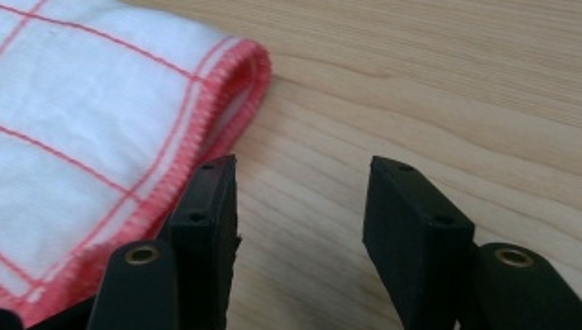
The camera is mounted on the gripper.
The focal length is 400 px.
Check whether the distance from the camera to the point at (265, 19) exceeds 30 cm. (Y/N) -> N.
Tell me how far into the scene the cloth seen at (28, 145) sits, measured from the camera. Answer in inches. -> I'd estimate 5.0 in.
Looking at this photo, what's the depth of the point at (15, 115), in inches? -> 5.3 in from the camera.
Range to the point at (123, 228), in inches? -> Maybe 4.4 in.
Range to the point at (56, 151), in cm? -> 12.4 cm, roughly.
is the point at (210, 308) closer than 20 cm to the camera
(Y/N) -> Y.
